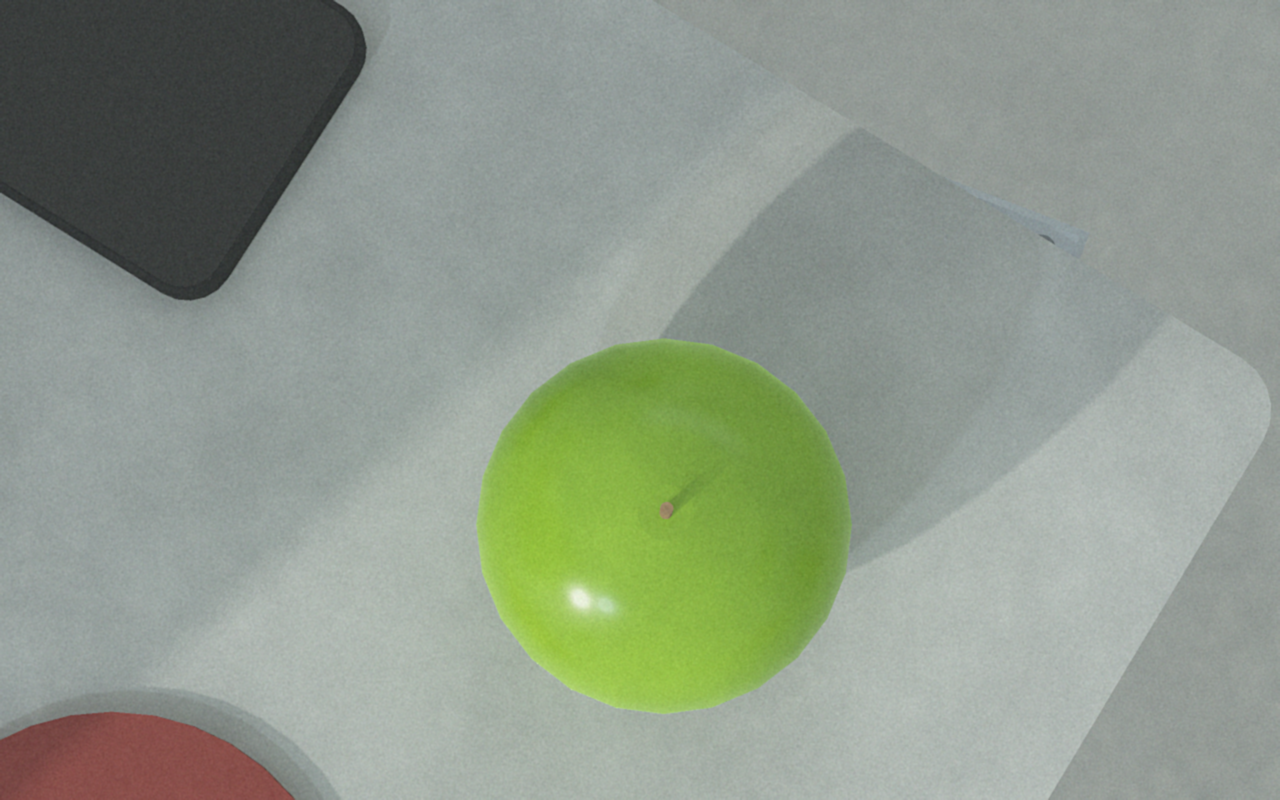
Looking through the camera, the point at x=1181, y=642 is about 1.308 meters away.
Looking at the point at x=1210, y=298 and the point at x=820, y=222, the one further back is the point at x=1210, y=298.
From the lens, the point at x=792, y=765 is about 0.672 meters away.
The range from the camera to the point at x=802, y=460 is 0.620 meters.
